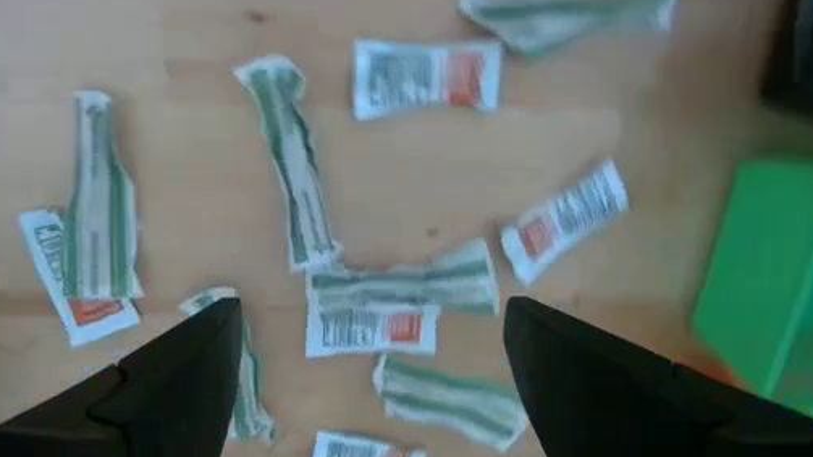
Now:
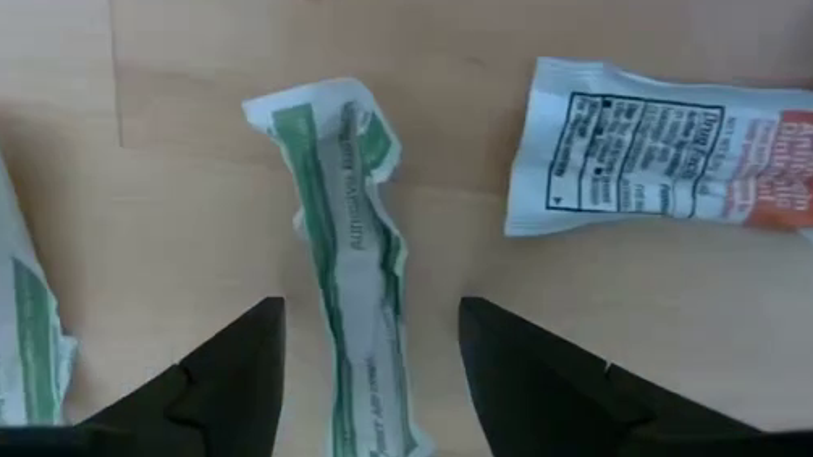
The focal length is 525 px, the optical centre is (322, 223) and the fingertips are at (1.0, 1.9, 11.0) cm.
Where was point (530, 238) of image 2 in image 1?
[367, 121]
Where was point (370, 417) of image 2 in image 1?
[310, 225]
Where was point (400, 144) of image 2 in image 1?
[305, 80]
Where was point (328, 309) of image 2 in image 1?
[280, 167]
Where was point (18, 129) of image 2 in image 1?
[117, 97]
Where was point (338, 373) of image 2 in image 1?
[290, 201]
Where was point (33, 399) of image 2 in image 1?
[114, 266]
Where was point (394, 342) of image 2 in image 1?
[314, 184]
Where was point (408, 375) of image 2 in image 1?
[325, 207]
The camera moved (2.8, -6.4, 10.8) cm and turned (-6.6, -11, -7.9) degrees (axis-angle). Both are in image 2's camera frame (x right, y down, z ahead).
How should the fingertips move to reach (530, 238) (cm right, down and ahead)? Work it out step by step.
Same point in image 1: (367, 121)
Lens distortion: small
With the camera's turn undone = (367, 121) rotated by (6.6, 11, 7.9) degrees = (493, 66)
Disparity in y = 66 - 238 = -172 px
Pixels from centre = 66 - 223 = -157 px
Depth = (focal length · move down - pixels from centre · move ahead) / disparity = (525 · (-6.4) - (-157) · 10.8) / (-172) = (-3360 - (-1695.6)) / (-172) = -1664.4 / (-172) = 9.7 cm
Right of the camera = (x - centre x) · depth / focal length = (530 - 322) · 9.7 / 525 = 3.8 cm
Down from the camera = (y - centre y) · depth / focal length = (238 - 223) · 9.7 / 525 = 0.3 cm
Offset = (right, down, depth) - fingertips = (3.8, 0.3, 9.7) - (1.0, 1.9, 11.0) = (2.8, -1.6, -1.3) cm
Is that point where the fingertips would close? no
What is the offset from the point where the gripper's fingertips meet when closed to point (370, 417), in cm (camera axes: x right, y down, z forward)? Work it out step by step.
Same point in image 1: (310, 225)
Lens distortion: small
With the camera's turn undone = (310, 225) rotated by (6.6, 11, 7.9) degrees = (416, 169)
Disparity in y = 169 - 417 = -248 px
Pixels from centre = 169 - 223 = -54 px
Depth = (focal length · move down - pixels from centre · move ahead) / disparity = (525 · (-6.4) - (-54) · 10.8) / (-248) = (-3360 - (-583.2)) / (-248) = -2776.8 / (-248) = 11.2 cm
Right of the camera = (x - centre x) · depth / focal length = (370 - 322) · 11.2 / 525 = 1.0 cm
Down from the camera = (y - centre y) · depth / focal length = (417 - 223) · 11.2 / 525 = 4.1 cm
Offset = (right, down, depth) - fingertips = (1.0, 4.1, 11.2) - (1.0, 1.9, 11.0) = (0.0, 2.2, 0.2) cm
Is that point where the fingertips would close? no
